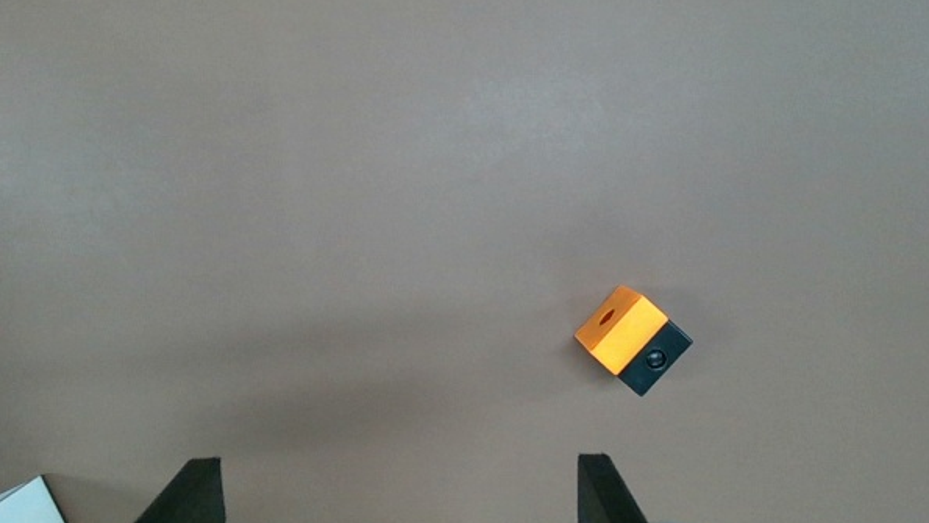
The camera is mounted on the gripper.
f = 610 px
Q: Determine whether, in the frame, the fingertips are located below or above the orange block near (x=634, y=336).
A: The fingertips appear below the orange block near (x=634, y=336) in the frame.
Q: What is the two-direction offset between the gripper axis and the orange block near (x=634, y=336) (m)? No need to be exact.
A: It's 0.19 m to the right and 0.07 m down in the gripper's frame.
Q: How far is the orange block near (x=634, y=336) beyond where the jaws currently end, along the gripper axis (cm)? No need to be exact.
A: 38 cm from the fingertips.
